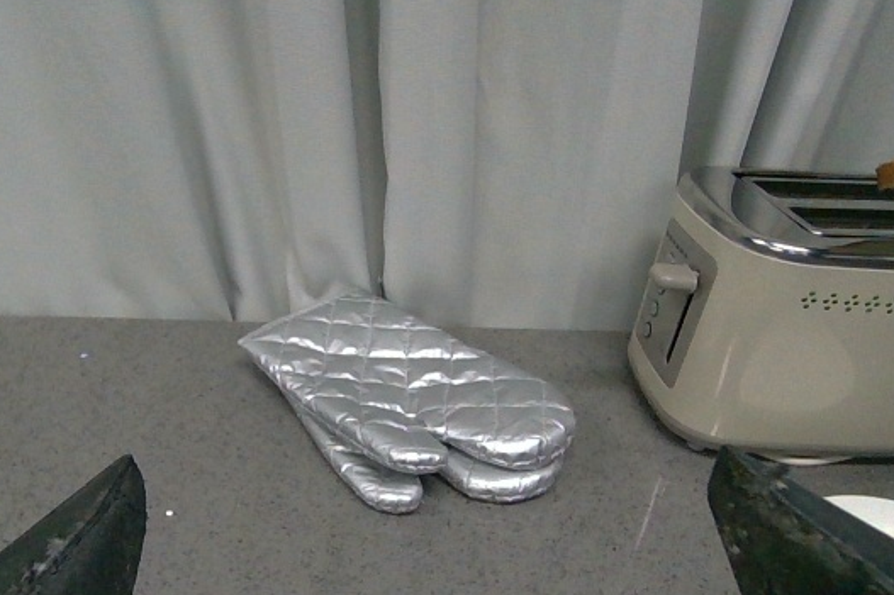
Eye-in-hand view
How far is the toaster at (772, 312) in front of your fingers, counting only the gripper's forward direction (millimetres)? 321 millimetres
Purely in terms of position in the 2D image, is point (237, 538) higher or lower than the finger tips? lower
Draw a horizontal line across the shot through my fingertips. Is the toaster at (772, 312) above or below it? above
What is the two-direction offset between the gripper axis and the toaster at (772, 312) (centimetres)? 26.9 centimetres right, then 13.8 centimetres down
